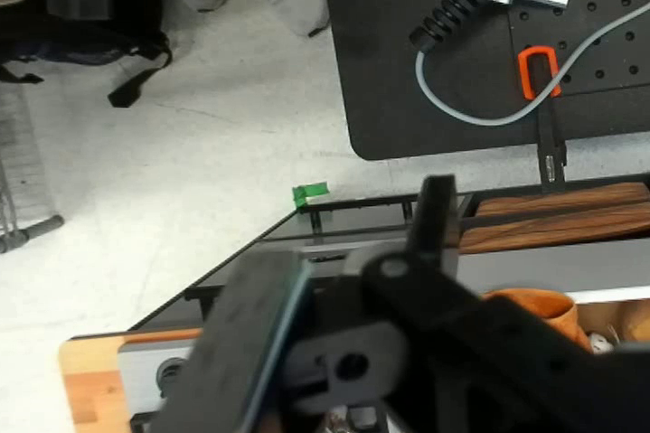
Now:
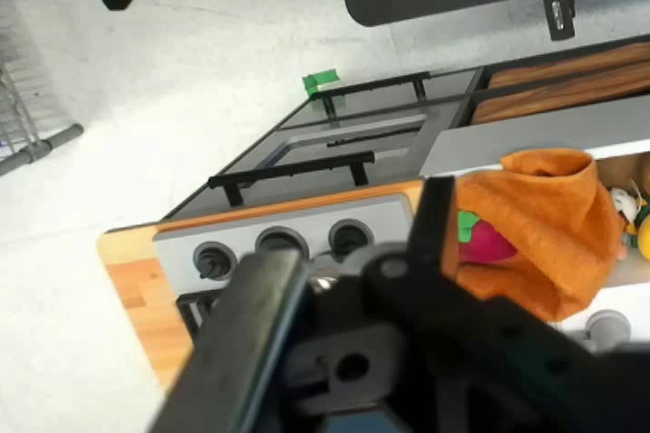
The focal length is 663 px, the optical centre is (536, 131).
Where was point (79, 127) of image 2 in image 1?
[59, 218]
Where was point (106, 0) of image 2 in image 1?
[111, 97]
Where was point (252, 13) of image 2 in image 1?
[253, 121]
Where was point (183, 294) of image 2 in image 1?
[139, 413]
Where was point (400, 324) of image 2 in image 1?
on the gripper
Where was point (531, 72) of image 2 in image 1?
[519, 203]
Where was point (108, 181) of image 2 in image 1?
[78, 277]
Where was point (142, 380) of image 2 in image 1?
out of view
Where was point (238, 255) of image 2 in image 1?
hidden
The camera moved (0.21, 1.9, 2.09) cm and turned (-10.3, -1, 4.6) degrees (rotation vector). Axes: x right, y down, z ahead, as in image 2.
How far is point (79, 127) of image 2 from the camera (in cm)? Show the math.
Same point in image 1: (59, 218)
Lens distortion: small
Corrected for the turn = (59, 218) rotated by (10.3, 1, -4.6) degrees = (86, 135)
Disparity in y = 135 - 127 = 8 px, too small to triangulate
Depth: about 141.2 cm
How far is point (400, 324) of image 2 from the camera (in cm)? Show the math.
Same point in image 1: it moves with the camera, so can't triangulate
Depth: about 10.0 cm
